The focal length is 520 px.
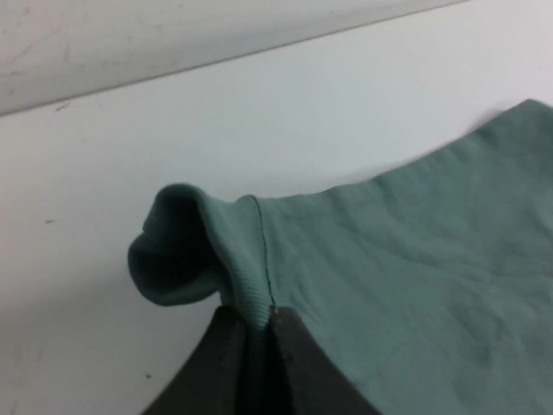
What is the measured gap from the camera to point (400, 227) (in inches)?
11.64

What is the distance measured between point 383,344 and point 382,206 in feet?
0.271

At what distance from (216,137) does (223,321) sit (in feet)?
0.715

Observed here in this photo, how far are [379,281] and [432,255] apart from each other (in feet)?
0.122

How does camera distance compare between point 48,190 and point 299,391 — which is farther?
point 48,190

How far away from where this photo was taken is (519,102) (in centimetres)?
39.5

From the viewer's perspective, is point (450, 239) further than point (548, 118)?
No

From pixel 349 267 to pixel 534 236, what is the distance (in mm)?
118

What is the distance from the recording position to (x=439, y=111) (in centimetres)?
37.0

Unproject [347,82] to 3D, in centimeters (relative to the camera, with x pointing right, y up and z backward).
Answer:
(4.9, 8.6, -36.5)

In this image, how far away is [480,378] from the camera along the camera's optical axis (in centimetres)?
25.5

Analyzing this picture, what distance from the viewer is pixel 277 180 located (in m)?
0.304

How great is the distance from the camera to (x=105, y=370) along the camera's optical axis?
22.7cm

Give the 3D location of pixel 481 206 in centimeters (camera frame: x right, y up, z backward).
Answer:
(12.3, 0.1, -32.2)

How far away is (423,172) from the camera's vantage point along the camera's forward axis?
0.326 meters

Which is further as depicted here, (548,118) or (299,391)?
(548,118)

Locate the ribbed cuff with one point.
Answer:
(242,271)

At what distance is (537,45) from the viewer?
44.5 centimetres
